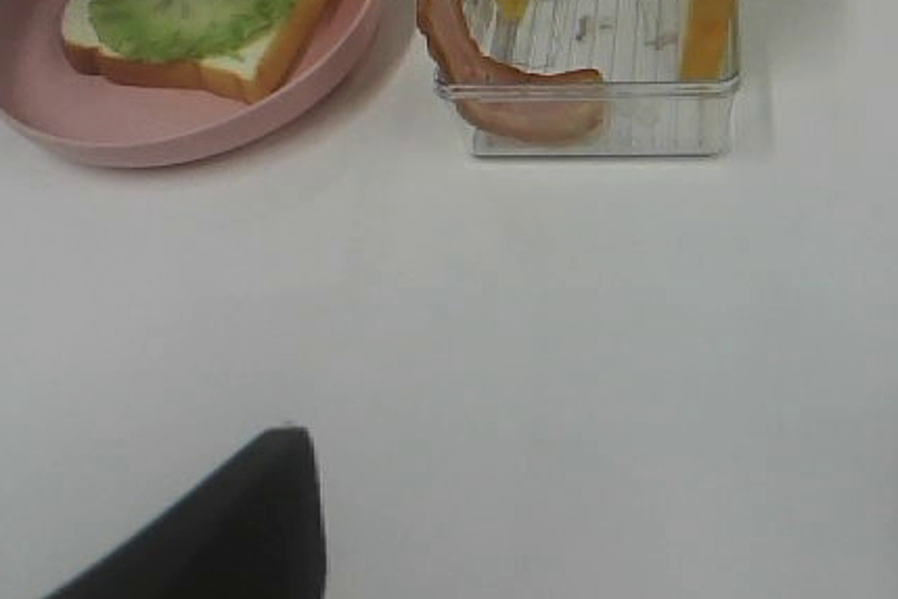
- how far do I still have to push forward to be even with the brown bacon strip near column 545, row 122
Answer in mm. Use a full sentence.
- Along where the gripper points, the separation between its tips and the brown bacon strip near column 545, row 122 is 345mm.
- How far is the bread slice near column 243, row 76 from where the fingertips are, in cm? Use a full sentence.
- The gap between the jaw tips and the bread slice near column 243, row 76 is about 41.7cm.
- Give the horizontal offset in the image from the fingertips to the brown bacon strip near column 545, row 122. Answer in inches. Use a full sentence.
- The left/right displacement of the brown bacon strip near column 545, row 122 relative to the tool tip is 0.6in left.
